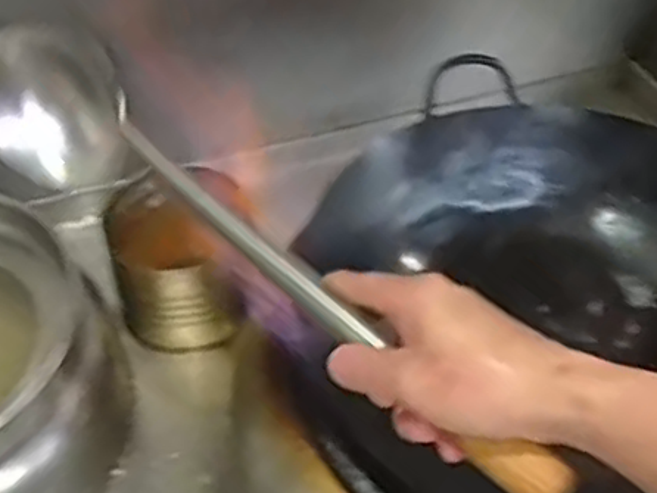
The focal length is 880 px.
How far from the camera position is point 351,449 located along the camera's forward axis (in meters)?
0.690

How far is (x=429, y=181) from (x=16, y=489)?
46.6 centimetres

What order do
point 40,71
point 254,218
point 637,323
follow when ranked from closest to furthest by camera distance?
point 40,71 < point 637,323 < point 254,218

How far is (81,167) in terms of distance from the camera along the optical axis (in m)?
0.689

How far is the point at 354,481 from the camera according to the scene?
0.687 m

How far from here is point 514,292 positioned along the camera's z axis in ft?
2.616

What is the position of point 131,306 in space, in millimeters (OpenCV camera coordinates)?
(-196, 60, 891)

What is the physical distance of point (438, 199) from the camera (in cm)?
83.4

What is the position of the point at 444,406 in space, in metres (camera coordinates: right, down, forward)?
(0.055, 0.076, 0.415)

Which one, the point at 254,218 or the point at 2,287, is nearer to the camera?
the point at 2,287

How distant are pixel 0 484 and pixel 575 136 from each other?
24.40 inches

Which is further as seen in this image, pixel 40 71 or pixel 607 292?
pixel 607 292

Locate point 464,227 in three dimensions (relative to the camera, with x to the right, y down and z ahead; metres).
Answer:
(0.128, -0.018, 0.818)

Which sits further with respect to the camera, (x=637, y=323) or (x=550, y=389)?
(x=637, y=323)

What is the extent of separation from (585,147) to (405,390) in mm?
484

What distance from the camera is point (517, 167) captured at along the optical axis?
0.847 meters

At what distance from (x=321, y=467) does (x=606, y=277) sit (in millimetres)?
322

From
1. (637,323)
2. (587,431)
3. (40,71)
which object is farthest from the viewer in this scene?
(637,323)

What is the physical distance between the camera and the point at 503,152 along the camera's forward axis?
84.7 centimetres

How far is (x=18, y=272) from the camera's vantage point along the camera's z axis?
831 mm

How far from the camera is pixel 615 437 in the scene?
0.384m

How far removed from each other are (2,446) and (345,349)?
1.428ft

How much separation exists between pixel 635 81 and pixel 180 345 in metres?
0.680
